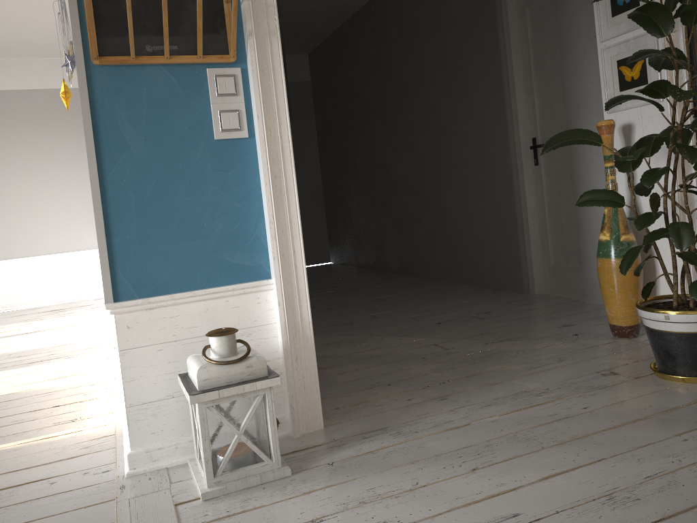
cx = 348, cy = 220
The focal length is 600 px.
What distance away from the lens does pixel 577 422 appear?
6.89ft

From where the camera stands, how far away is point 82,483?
204 cm

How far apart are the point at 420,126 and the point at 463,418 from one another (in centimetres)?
394

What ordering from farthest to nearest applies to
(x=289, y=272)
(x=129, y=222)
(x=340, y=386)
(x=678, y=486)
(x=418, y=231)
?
(x=418, y=231)
(x=340, y=386)
(x=289, y=272)
(x=129, y=222)
(x=678, y=486)

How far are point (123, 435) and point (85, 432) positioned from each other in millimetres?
253

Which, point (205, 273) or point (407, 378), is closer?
point (205, 273)

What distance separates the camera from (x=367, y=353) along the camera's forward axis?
11.0ft

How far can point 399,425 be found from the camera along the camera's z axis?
2.24 metres

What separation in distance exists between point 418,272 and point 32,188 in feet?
15.7

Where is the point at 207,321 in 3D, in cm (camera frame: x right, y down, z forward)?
(-51, 36, 217)

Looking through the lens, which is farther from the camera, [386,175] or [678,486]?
[386,175]

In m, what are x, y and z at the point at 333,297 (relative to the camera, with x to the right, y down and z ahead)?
(-0.13, 0.70, 5.43)

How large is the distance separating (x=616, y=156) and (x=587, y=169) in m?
1.54

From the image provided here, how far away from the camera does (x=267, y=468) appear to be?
192 centimetres

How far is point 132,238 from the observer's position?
208 cm

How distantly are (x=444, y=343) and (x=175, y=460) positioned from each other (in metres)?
1.72

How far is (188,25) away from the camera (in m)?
2.15

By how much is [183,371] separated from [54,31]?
5.64m

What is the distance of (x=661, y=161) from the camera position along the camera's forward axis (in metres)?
3.05

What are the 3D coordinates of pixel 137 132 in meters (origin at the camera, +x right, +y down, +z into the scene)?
(-0.73, -0.31, 2.09)

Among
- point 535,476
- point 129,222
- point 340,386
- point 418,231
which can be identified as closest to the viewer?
point 535,476

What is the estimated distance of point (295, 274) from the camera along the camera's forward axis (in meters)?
2.26

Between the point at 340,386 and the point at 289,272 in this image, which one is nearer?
the point at 289,272
